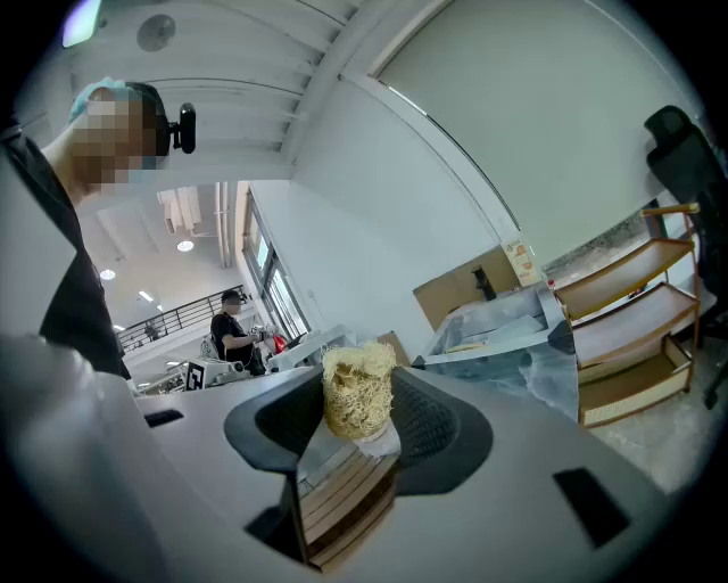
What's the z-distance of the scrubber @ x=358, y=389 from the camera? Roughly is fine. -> 10 centimeters
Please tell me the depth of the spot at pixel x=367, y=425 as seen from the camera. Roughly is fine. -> 10 centimeters
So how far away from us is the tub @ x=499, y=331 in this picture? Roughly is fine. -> 60 centimeters
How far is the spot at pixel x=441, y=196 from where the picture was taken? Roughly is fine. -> 83 centimeters
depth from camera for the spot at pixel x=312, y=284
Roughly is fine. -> 211 centimeters
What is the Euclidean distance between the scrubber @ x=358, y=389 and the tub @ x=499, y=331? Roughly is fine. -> 78 centimeters
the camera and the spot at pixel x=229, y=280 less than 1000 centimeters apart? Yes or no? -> yes
